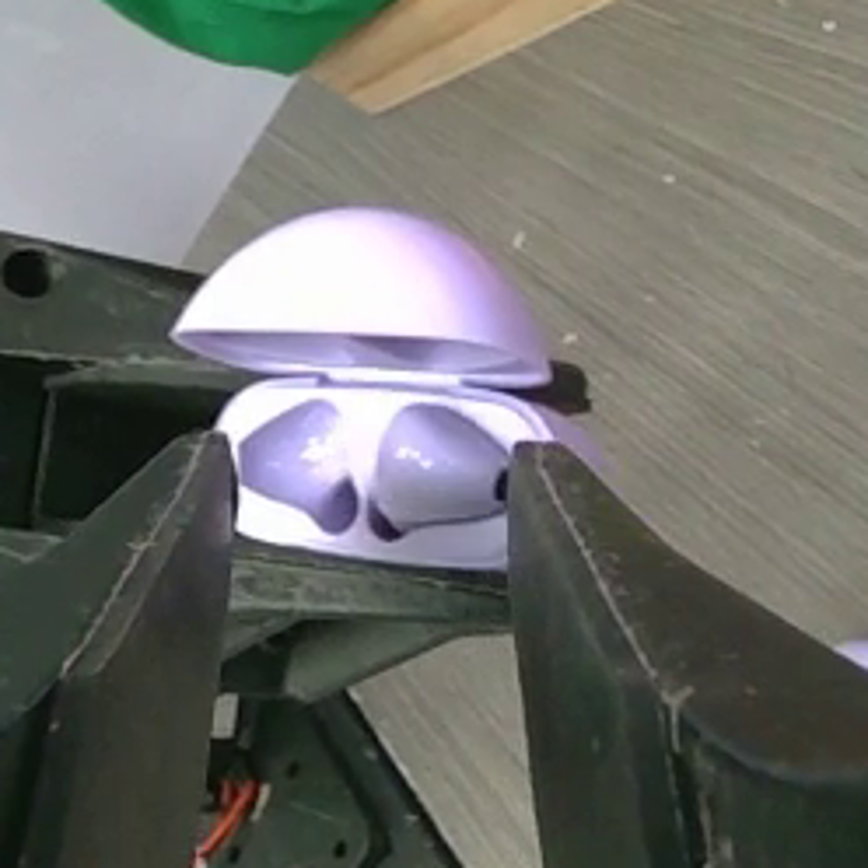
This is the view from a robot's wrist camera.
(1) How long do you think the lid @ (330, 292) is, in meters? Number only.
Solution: 0.038
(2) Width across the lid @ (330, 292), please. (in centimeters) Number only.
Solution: 1.9
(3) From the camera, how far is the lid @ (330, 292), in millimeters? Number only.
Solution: 153
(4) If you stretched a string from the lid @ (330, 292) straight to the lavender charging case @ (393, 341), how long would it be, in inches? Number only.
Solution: 0.4
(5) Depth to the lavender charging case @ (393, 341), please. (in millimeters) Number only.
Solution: 154
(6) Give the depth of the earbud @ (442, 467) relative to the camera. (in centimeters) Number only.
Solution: 15.3
